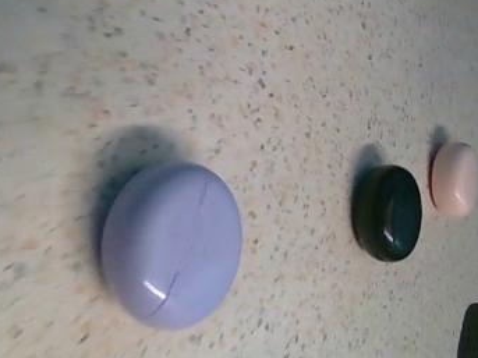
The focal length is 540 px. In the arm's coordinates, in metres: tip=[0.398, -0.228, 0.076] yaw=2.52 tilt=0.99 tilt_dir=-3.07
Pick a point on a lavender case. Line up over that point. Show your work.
Lavender case: pixel (172, 244)
Spot straight below the gripper: (9, 288)
Gap right in the picture ≈ 0.037 m
Gap up in the picture ≈ 0.010 m
Picture right, in the arm's axes = (cos(yaw), sin(yaw)) = (cos(2.52), sin(2.52)) = (-0.813, 0.582)
Picture up, in the arm's axes = (-sin(yaw), cos(yaw)) = (-0.582, -0.813)
Move = gap right × picture right + gap up × picture up = 0.037 × (-0.813, 0.582) + 0.010 × (-0.582, -0.813) = (-0.036, 0.013) m
Target = tip + move = (0.398, -0.228) + (-0.036, 0.013) = (0.362, -0.215) m
Distance to move = √((-0.036)² + 0.013²) = 0.038 m
Lined up already (within 0.02 m)? 0.038 ≥ 0.02, so no
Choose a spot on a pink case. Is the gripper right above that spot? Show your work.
Pink case: pixel (455, 179)
Spot straight below the gripper: (9, 288)
Gap right in the picture ≈ 0.291 m
Gap up in the picture ≈ 0.031 m
Picture right, in the arm's axes = (cos(yaw), sin(yaw)) = (cos(2.52), sin(2.52)) = (-0.813, 0.582)
Picture up, in the arm's axes = (-sin(yaw), cos(yaw)) = (-0.582, -0.813)
Move = gap right × picture right + gap up × picture up = 0.291 × (-0.813, 0.582) + 0.031 × (-0.582, -0.813) = (-0.255, 0.144) m
Target = tip + move = (0.398, -0.228) + (-0.255, 0.144) = (0.143, -0.084) m
Distance to move = √((-0.255)² + 0.144²) = 0.293 m
Lined up (within 0.02 m)? 0.293 ≥ 0.02, so no
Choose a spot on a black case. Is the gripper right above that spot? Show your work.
Black case: pixel (388, 212)
Spot straight below the gripper: (9, 288)
Gap right in the picture ≈ 0.187 m
Gap up in the picture ≈ 0.014 m
Picture right, in the arm's axes = (cos(yaw), sin(yaw)) = (cos(2.52), sin(2.52)) = (-0.813, 0.582)
Picture up, in the arm's axes = (-sin(yaw), cos(yaw)) = (-0.582, -0.813)
Move = gap right × picture right + gap up × picture up = 0.187 × (-0.813, 0.582) + 0.014 × (-0.582, -0.813) = (-0.160, 0.097) m
Target = tip + move = (0.398, -0.228) + (-0.160, 0.097) = (0.238, -0.131) m
Distance to move = √((-0.160)² + 0.097²) = 0.187 m
Lined up (within 0.02 m)? 0.187 ≥ 0.02, so no
